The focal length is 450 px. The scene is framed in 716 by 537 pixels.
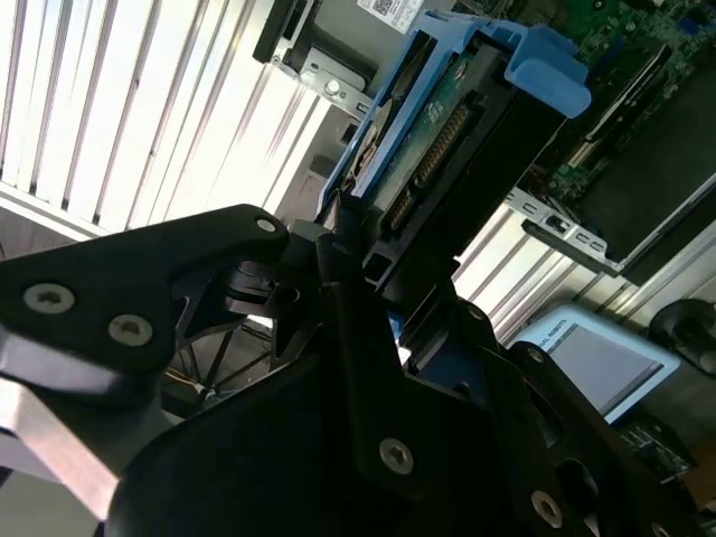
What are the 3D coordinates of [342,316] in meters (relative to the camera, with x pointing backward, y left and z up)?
(-0.088, 0.003, -0.010)

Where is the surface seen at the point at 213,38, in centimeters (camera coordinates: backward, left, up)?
(-45.0, 14.6, 23.3)

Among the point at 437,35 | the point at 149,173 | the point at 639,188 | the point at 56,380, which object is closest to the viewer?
the point at 56,380

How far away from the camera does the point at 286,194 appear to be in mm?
530

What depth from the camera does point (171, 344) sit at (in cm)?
6.9

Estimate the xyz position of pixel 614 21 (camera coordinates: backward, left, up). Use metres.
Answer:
(-0.407, -0.240, 0.227)

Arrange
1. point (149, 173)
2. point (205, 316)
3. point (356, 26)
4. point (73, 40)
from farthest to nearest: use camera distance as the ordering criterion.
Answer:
point (149, 173) > point (73, 40) > point (356, 26) > point (205, 316)

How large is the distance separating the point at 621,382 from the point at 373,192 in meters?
0.628

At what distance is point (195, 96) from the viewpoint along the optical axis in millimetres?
481

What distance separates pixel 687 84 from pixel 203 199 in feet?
1.744

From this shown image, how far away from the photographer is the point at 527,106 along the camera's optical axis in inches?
4.24

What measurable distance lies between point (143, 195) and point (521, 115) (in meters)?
0.534

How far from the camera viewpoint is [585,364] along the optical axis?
2.010 ft

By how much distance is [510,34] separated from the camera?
0.111 meters

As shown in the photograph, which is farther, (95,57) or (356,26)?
(95,57)

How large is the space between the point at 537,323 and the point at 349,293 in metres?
0.543

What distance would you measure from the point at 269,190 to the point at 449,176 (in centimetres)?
44.1

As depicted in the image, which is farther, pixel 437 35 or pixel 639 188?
pixel 639 188

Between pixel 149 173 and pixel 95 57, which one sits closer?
pixel 95 57

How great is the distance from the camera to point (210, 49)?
45.5cm

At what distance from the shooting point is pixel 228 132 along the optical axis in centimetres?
50.0

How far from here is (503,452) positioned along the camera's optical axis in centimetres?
7.5

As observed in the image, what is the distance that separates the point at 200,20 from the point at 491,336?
459 millimetres
